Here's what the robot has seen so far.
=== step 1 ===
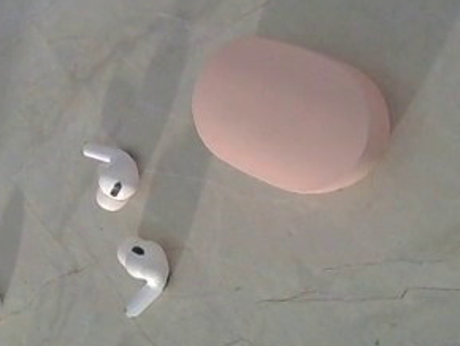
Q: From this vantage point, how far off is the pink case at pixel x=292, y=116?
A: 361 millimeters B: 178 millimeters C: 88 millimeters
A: B
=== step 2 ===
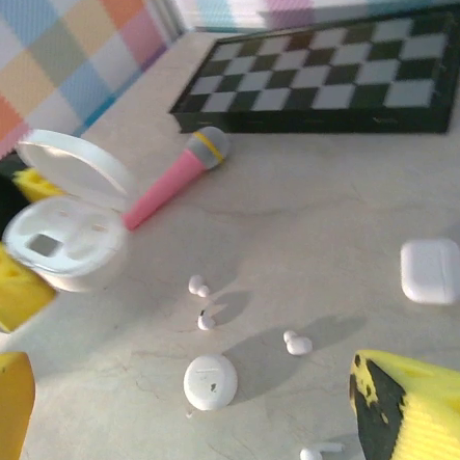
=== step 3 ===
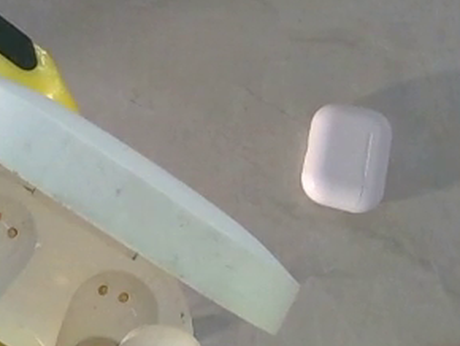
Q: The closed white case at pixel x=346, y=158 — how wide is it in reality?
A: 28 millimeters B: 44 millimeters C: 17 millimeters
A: B
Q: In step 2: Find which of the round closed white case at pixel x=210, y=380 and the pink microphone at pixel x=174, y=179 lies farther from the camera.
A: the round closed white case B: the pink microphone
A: B
